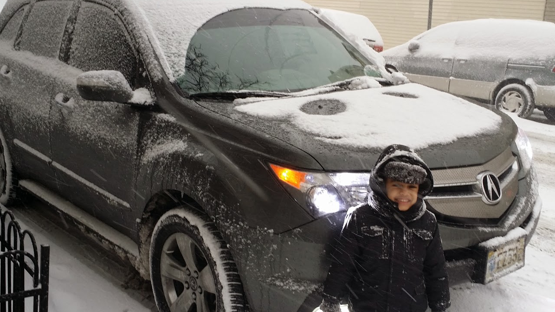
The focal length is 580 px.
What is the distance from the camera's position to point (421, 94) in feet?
12.2

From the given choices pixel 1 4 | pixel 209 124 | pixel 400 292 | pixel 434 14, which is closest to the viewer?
pixel 400 292

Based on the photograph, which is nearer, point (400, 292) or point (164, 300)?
point (400, 292)

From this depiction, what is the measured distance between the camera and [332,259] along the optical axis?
2.41 metres

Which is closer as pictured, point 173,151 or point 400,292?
point 400,292

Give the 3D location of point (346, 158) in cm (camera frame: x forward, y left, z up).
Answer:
(254, -30, -1)

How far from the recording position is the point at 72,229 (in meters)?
4.56

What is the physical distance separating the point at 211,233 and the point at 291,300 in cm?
50

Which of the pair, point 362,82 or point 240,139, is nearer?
point 240,139

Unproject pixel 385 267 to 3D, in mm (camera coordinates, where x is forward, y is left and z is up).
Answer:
(2366, -445, -458)

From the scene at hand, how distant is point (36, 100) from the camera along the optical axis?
13.5 feet

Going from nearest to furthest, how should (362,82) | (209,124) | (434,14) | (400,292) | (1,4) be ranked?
(400,292) → (209,124) → (362,82) → (1,4) → (434,14)

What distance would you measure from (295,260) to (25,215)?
3187mm

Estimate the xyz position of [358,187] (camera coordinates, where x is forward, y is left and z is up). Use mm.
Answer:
(2543, -355, -137)

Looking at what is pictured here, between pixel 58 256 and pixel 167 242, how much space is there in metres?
1.41

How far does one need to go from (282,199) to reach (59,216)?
92.3 inches

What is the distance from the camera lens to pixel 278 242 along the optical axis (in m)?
2.48

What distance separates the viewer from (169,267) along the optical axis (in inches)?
119

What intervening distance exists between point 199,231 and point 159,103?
79 cm

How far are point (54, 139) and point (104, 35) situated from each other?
2.61 feet

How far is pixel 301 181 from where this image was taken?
8.16ft

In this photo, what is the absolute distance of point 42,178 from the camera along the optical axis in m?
4.21

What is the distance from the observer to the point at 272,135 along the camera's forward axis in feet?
8.72
